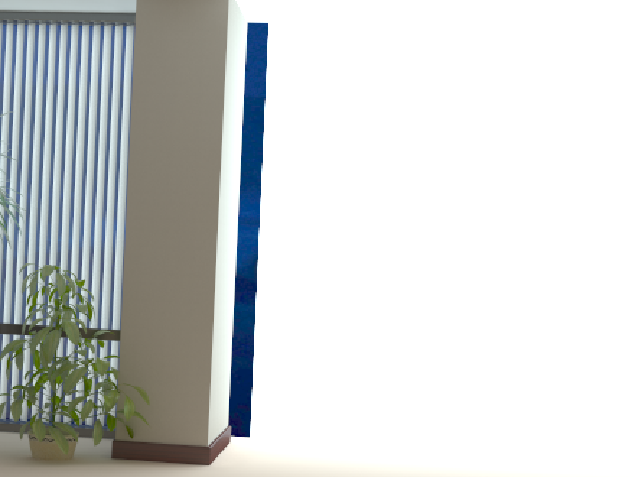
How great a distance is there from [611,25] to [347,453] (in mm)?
3459

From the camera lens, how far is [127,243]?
26.7 feet

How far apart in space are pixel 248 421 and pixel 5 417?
26292 millimetres

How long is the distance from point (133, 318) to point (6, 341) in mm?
1499

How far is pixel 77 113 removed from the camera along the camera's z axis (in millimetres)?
9195

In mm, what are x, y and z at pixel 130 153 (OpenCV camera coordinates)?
(-1210, -545, 8159)

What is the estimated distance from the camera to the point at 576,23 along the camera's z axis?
8.96 m

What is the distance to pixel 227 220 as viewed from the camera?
8579mm

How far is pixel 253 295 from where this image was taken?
3520 cm

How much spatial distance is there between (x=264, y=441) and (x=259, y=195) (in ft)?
85.7

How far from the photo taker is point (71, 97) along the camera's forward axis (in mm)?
9153

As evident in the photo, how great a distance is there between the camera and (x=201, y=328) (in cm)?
810

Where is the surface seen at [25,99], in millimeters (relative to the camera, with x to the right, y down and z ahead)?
(-2142, -1022, 9190)

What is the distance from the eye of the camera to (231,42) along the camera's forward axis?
838 cm

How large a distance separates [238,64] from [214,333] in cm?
194

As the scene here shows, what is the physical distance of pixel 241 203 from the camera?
35.2 m

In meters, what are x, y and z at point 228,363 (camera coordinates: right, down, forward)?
(-0.64, 0.89, 9.04)

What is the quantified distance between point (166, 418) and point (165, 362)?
1.19 ft

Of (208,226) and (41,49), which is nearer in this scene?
(208,226)
